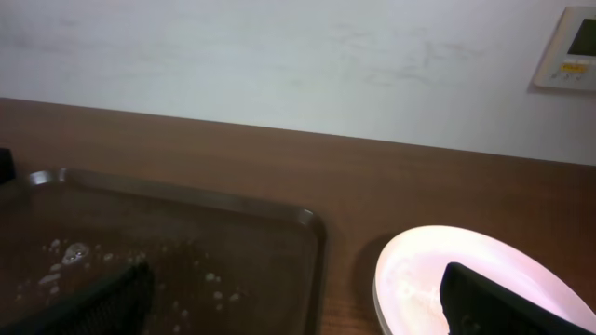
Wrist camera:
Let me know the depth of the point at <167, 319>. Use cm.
around 25.1 cm

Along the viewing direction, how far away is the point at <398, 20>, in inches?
around 20.2 in

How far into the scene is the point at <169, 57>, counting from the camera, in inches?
around 23.4 in

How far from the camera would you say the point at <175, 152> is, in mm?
around 513 mm

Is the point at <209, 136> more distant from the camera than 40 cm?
yes

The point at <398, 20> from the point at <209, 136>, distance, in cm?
around 39.4 cm

